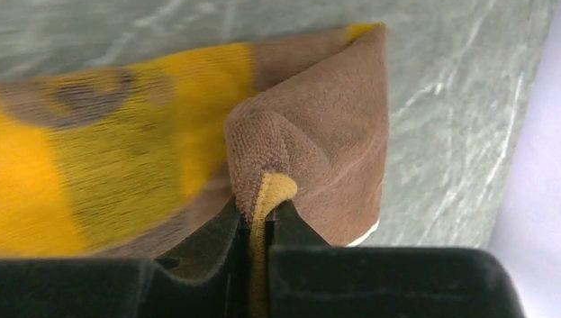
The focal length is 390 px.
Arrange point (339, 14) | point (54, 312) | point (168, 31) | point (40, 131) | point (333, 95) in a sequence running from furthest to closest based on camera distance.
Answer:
1. point (339, 14)
2. point (333, 95)
3. point (168, 31)
4. point (40, 131)
5. point (54, 312)

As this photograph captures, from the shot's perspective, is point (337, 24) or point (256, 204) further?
point (337, 24)

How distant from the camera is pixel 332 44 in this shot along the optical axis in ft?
0.712

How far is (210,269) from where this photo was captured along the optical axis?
70 millimetres

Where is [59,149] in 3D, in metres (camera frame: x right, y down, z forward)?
(-0.086, -0.004, 0.152)

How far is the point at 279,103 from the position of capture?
0.554 feet

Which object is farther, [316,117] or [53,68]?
[316,117]

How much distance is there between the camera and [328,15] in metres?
0.219

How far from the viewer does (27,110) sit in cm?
14.1

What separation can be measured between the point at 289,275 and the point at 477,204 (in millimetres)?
481

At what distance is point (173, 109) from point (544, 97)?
0.487m

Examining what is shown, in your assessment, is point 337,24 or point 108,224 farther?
point 337,24

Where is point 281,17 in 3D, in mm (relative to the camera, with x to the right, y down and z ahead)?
(0, -73, 200)

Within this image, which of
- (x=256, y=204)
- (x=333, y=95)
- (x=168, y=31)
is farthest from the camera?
(x=333, y=95)

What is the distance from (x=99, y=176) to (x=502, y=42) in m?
0.357

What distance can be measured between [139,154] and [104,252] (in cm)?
4.8

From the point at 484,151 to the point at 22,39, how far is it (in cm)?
41.7

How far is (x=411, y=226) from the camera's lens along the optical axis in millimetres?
372

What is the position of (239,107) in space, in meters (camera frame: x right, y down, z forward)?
(-0.016, -0.020, 0.149)

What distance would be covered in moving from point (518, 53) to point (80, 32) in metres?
0.394

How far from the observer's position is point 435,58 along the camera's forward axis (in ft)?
0.976

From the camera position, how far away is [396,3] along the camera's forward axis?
0.817ft

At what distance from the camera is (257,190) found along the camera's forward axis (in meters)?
0.124
